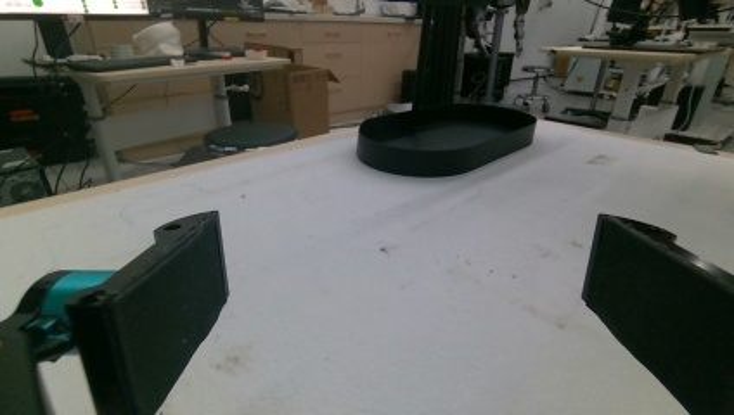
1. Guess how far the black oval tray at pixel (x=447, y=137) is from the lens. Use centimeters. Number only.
55.7
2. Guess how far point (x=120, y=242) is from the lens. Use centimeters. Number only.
27.3
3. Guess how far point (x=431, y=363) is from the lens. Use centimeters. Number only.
18.0
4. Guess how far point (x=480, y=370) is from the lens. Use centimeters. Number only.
17.7
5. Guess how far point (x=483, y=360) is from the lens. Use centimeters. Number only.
18.2
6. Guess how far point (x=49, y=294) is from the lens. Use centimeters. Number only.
6.6
